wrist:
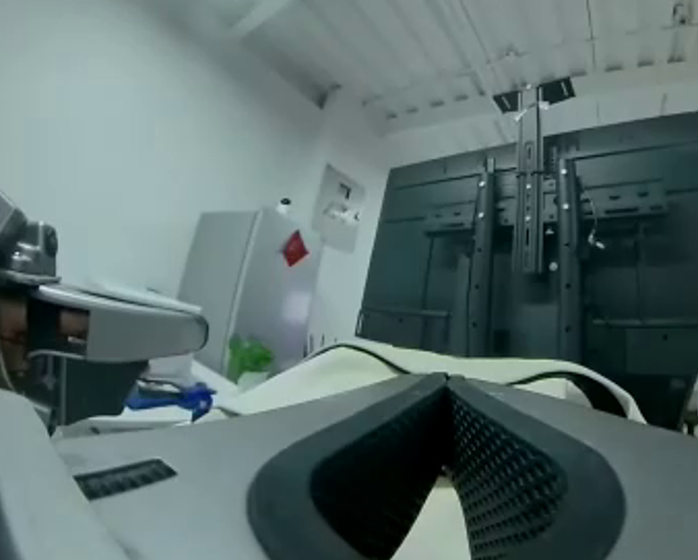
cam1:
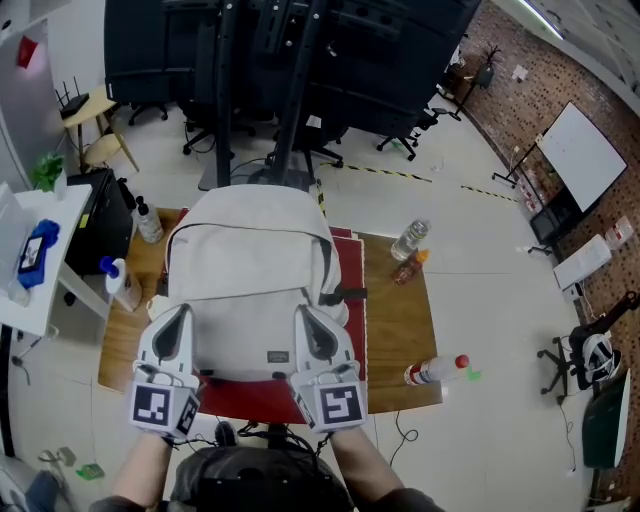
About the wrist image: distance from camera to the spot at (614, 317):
21.2 inches
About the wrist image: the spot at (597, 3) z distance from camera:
38.5 inches
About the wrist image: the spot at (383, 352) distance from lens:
13.2 inches
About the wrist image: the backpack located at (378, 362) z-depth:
12.7 inches
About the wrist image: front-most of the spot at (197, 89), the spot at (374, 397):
The spot at (374, 397)
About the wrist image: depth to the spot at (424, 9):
59.9 inches
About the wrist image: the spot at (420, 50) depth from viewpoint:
73.8 inches
